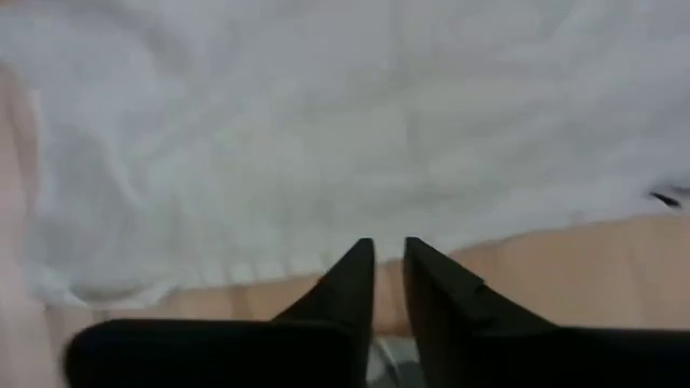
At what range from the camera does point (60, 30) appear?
0.270m

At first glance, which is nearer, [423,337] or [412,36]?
[423,337]

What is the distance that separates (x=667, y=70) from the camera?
0.176m

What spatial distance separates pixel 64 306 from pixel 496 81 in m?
0.346

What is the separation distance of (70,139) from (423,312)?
0.306 m

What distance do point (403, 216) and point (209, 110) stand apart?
0.495ft

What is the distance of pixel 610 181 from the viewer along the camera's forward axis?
18.2cm

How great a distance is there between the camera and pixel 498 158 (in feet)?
0.640

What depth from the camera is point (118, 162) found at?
0.257 meters

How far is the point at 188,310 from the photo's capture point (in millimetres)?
241

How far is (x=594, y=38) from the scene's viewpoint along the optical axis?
18.3 centimetres

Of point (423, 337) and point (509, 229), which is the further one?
point (509, 229)

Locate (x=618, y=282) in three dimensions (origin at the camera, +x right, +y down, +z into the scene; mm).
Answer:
(141, 44, 180)

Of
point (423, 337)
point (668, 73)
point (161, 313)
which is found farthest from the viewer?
point (161, 313)

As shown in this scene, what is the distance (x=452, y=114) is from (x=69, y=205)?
28.9 centimetres

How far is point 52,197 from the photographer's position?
0.271 metres

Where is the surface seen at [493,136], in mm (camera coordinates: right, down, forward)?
(82, -35, 196)

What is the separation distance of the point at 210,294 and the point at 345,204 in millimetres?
113

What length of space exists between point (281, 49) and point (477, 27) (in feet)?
0.396

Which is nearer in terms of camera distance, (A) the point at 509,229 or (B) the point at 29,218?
(A) the point at 509,229

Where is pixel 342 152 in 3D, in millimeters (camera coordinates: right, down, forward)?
(-3, -28, 218)

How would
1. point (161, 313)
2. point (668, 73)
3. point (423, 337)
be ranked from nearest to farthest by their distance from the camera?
1. point (423, 337)
2. point (668, 73)
3. point (161, 313)

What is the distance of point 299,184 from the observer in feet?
0.736
